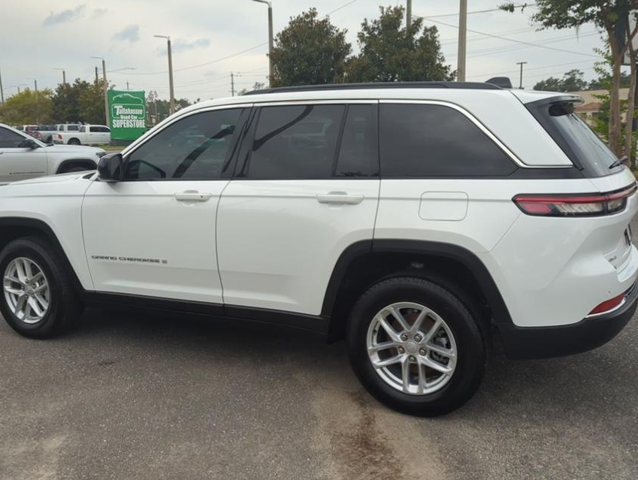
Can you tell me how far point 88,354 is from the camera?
4.58 m

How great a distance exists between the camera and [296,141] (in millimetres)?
3920

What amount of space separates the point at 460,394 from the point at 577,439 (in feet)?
2.06

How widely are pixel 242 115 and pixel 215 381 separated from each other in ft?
5.76

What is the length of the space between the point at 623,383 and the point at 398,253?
1.72m

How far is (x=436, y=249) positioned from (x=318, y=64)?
2143 cm

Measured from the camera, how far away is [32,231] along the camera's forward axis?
4.88 metres

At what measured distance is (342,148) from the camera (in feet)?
12.3

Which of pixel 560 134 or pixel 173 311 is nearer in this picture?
pixel 560 134

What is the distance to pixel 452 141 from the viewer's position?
11.4 ft

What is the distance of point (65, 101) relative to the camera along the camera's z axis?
5922 centimetres

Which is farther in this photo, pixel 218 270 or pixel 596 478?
pixel 218 270

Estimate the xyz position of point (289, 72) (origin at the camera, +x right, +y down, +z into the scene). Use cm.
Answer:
(-112, -639, 2365)

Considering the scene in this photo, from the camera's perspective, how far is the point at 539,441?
3.29 meters

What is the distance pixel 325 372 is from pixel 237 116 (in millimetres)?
1811

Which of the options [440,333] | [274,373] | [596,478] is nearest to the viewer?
[596,478]

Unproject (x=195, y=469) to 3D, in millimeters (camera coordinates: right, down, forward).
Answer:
(-606, 1124, 3075)

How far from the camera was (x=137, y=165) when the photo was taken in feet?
14.4

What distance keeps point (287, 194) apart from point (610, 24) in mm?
11538

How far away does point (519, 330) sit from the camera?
129 inches

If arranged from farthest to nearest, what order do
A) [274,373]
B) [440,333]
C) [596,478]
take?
[274,373] → [440,333] → [596,478]

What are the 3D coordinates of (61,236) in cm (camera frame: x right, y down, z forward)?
(-191, -3, 461)

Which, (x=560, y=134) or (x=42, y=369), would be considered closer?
(x=560, y=134)
